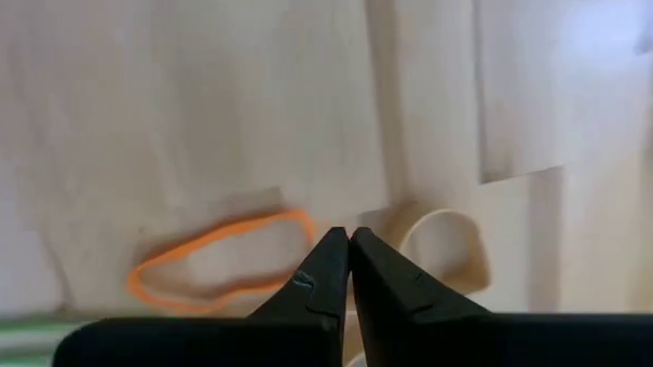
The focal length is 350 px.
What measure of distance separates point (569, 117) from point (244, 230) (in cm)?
15.3

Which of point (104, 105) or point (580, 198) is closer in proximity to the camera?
point (104, 105)

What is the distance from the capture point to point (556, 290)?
18.6 centimetres

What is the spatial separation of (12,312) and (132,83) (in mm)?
101

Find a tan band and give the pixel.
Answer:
(443, 249)

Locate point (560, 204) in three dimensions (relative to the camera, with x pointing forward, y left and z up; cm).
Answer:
(17.2, -11.5, -1.0)

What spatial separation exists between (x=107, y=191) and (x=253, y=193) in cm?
5.4

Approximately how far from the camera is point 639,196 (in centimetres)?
18.0

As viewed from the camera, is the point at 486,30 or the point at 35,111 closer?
the point at 35,111

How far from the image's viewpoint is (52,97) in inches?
4.62

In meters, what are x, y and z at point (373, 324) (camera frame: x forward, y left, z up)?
(0.079, -0.011, -0.032)

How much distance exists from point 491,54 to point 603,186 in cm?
9.3

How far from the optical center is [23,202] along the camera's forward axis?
0.124 meters

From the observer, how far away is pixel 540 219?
0.171 metres

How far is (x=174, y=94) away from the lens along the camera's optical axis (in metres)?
0.125

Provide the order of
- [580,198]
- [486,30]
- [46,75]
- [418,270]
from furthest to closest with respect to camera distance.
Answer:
[580,198]
[486,30]
[46,75]
[418,270]

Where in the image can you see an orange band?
(220, 261)

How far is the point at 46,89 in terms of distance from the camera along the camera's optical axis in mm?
116

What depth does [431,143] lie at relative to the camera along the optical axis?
150mm
